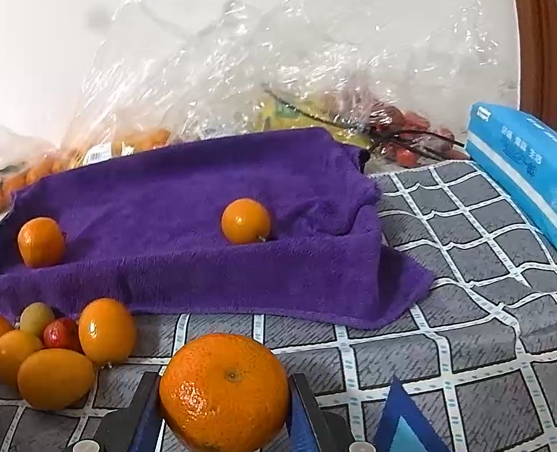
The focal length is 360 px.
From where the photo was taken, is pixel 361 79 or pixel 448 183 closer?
pixel 448 183

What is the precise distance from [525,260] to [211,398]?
21.4cm

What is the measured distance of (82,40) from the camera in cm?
41.5

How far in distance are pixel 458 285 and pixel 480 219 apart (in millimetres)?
81

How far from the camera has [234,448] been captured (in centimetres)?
8.7

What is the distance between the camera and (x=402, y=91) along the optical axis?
0.38 metres

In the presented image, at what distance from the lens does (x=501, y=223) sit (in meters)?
0.23

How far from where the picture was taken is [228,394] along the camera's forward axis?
0.299ft

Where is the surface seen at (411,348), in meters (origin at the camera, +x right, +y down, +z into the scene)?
(0.059, 0.050, 0.140)

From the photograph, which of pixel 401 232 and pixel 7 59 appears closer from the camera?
pixel 401 232

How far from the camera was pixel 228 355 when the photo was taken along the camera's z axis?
0.10 meters

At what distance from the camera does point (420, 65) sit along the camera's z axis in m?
0.39

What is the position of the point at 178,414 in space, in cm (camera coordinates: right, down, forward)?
(-2.8, 5.4, 8.9)

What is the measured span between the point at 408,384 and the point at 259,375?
0.237 feet

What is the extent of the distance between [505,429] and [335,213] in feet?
0.56

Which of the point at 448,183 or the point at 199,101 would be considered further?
the point at 199,101

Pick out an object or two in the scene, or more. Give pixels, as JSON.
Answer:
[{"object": "blue tissue pack", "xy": [546, 177]}]

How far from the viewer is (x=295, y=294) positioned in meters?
0.18
